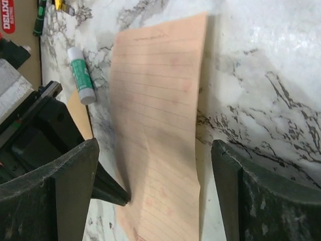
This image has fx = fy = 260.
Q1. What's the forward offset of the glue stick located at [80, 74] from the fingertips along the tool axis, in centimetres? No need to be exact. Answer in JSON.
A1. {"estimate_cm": 16}

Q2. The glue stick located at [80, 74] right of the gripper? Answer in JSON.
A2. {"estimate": false}

